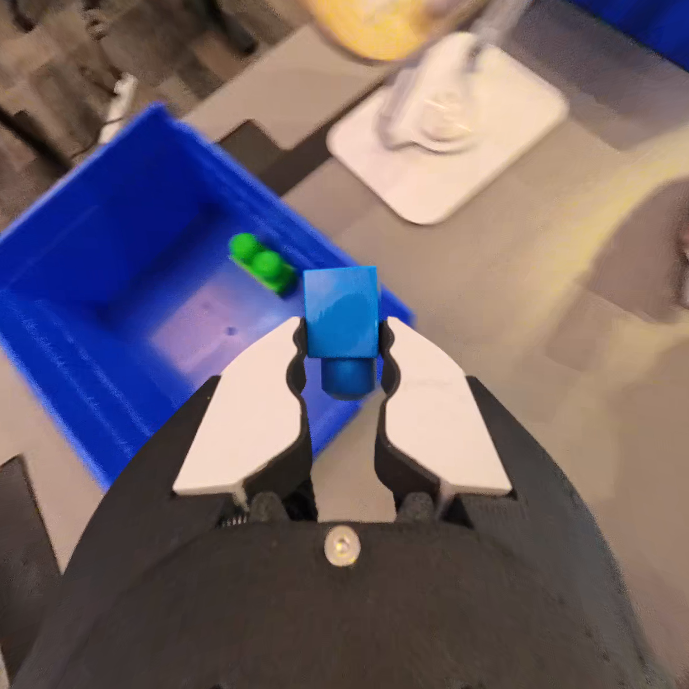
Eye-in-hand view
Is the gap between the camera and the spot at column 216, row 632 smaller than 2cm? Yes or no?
No

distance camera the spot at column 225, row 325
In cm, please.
30.4cm

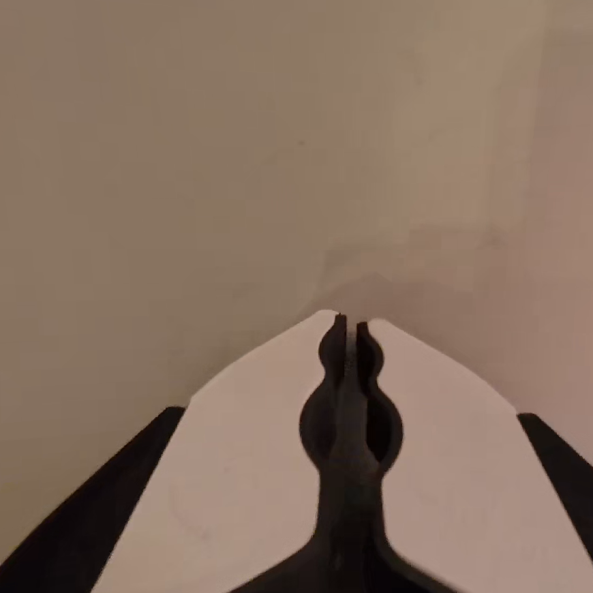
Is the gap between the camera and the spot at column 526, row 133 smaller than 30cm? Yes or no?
Yes

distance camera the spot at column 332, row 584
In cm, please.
13.2cm

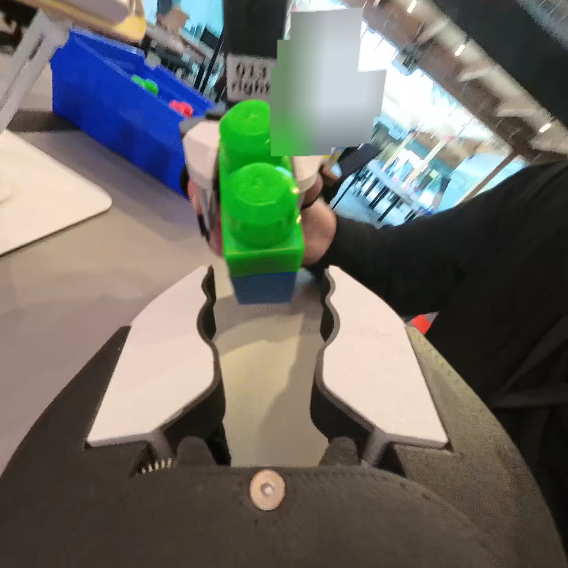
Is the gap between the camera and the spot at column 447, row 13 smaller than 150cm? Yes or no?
No

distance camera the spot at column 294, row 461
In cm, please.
22.0cm

